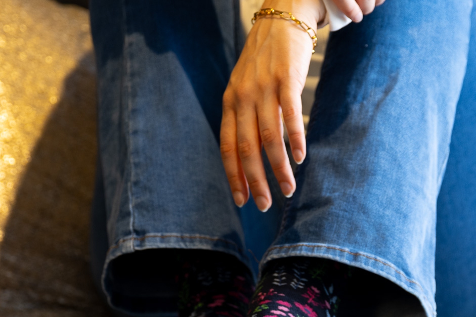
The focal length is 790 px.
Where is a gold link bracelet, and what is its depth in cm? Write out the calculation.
Pixel: (287, 17)
Edges: (257, 10), (316, 35)
Size in the image = sqrt((316 - 257)**2 + (35 - 10)**2) = 64 px
Real size ~ 5.9 cm
Depth = focal length * real size / size in the image = 790 * 5.9 / 64 = 72.8 cm
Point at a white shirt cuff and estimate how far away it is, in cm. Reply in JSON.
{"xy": [328, 2], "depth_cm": 74.1}
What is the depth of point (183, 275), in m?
0.790
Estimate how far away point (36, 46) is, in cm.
111.4
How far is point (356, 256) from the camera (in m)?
0.675
